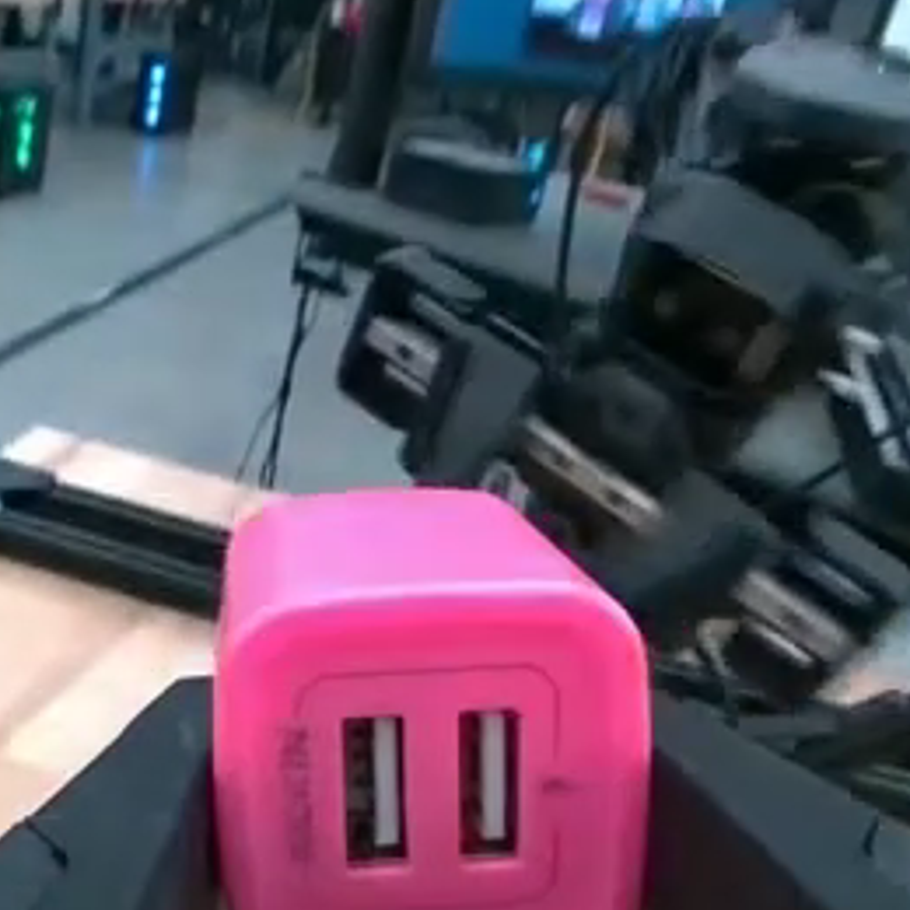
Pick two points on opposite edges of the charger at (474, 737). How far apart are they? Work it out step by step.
Real size ≈ 3.3 cm
Endpoints: (215, 746), (649, 731)
Size in the image = √((649 − 215)² + (746 − 731)²) = 434 px
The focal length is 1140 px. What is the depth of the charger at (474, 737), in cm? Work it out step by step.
Distance = focal length × real size ÷ size in the image = 1140 × 3.3 ÷ 434 = 8.7 cm
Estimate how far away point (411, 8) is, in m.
0.980
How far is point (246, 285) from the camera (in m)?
4.158
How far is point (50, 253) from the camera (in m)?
4.189
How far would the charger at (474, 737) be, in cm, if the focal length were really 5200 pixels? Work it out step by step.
Distance = focal length × real size ÷ size in the image = 5200 × 3.3 ÷ 434 = 39.5 cm
